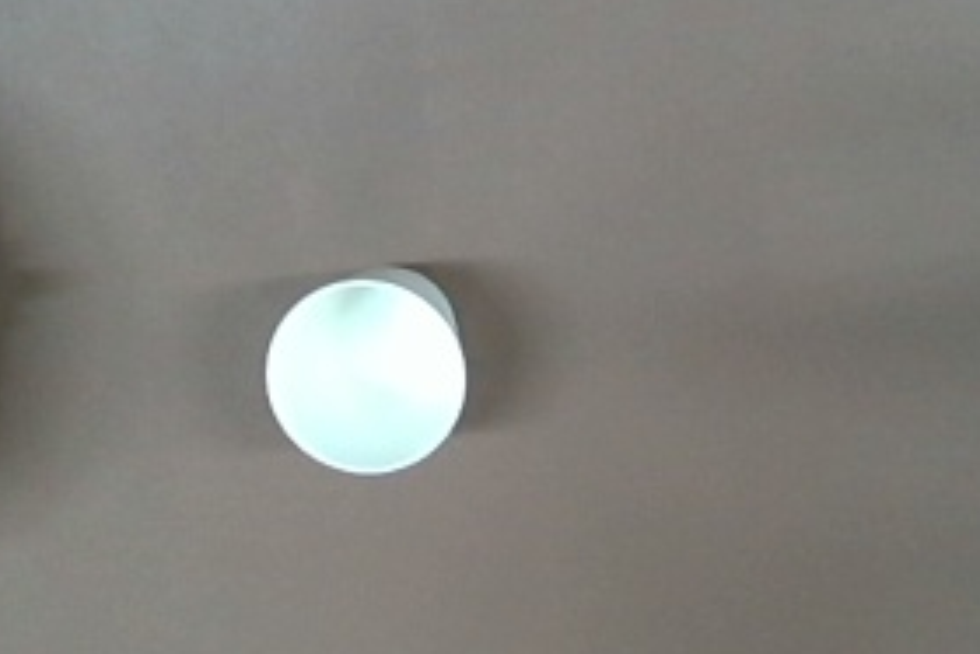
Q1. Can you tell whether the white cup at [369, 358] is broader than 100 millimetres? Return a boolean.
A1. false

Q2. depth from camera for the white cup at [369, 358]
A2. 516 millimetres

